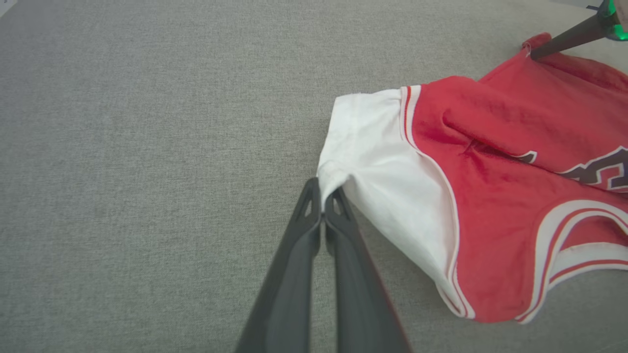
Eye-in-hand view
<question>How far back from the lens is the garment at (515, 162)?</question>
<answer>193 mm.</answer>
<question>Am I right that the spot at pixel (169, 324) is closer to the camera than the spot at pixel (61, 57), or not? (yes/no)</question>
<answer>Yes.</answer>
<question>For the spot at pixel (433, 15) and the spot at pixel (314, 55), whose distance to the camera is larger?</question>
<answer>The spot at pixel (433, 15).</answer>
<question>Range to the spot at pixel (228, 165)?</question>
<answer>168 mm.</answer>
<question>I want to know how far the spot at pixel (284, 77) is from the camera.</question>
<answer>206 mm.</answer>
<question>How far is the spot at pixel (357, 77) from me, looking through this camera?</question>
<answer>215 mm.</answer>
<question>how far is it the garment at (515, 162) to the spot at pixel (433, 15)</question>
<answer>200 mm.</answer>
